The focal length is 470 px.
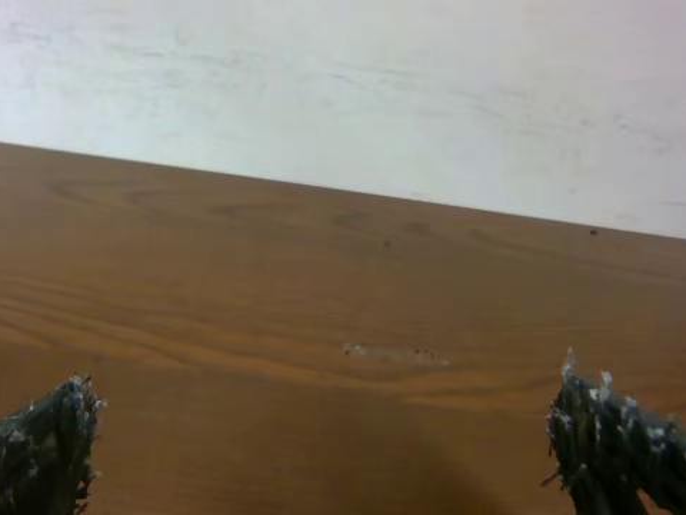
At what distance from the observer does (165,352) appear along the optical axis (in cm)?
32.3

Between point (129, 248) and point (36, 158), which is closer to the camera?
point (129, 248)

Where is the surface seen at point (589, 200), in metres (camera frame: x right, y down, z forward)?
(0.309, -0.071, 0.603)

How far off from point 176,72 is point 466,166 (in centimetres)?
36.8

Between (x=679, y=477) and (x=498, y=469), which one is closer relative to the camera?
(x=679, y=477)

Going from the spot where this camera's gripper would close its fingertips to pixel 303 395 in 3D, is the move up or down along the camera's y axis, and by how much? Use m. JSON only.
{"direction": "down", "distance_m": 0.058}

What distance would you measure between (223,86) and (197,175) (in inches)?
4.60

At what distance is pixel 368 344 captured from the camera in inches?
14.30

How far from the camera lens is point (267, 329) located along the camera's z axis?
0.36m

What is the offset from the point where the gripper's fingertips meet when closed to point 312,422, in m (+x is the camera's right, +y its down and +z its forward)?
(-0.013, 0.070, 0.198)

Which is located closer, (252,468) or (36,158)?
(252,468)

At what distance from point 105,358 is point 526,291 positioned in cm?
37.8

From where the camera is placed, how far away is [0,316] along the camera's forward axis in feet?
1.06

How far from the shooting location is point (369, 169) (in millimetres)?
587

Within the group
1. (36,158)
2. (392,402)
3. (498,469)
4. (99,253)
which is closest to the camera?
(498,469)

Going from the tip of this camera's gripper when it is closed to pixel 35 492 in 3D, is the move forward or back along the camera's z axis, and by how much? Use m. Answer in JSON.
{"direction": "back", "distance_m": 0.017}

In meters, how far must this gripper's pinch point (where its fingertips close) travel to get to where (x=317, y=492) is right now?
0.18

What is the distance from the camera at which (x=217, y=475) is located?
252 millimetres

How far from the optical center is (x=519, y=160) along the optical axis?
0.58 meters

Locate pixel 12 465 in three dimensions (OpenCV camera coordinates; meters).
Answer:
(-0.051, 0.032, 0.067)

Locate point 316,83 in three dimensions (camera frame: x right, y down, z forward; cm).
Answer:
(-3.1, -20.2, 53.8)

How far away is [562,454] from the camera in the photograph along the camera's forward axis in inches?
3.78

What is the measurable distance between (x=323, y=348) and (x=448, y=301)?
13.8 cm

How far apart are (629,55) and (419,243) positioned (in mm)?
308

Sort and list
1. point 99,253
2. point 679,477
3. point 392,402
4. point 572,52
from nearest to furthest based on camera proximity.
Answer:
1. point 679,477
2. point 392,402
3. point 99,253
4. point 572,52

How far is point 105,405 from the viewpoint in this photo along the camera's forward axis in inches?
10.91

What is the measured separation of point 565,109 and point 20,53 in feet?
2.13
